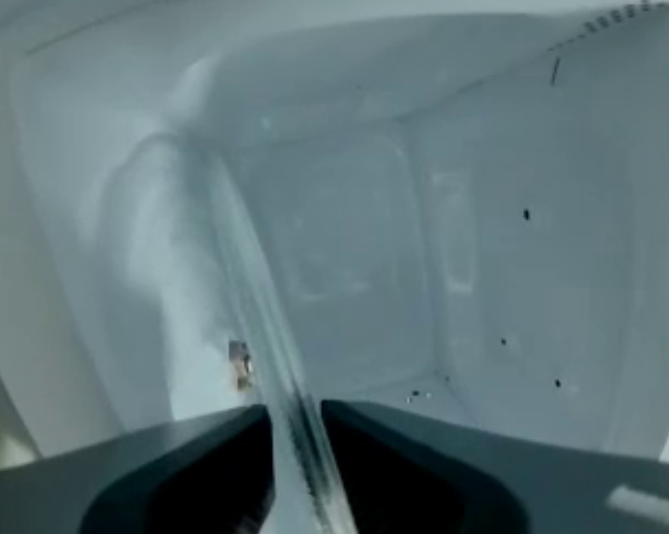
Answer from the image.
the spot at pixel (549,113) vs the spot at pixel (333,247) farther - The spot at pixel (333,247).
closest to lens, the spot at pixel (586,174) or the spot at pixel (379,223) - The spot at pixel (586,174).
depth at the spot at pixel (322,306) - 10 in.
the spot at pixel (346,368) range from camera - 11 in.
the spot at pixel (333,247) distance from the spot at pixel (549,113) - 7 in.
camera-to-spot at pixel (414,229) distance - 11 in.
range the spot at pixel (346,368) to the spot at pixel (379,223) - 5 in.
